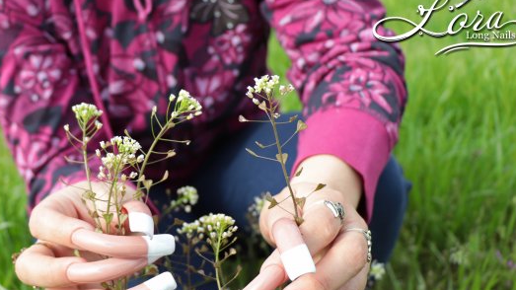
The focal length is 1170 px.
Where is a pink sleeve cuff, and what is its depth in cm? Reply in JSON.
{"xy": [348, 145], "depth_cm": 74.4}
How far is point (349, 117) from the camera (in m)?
0.763
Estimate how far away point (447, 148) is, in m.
1.096
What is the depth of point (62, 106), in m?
0.854
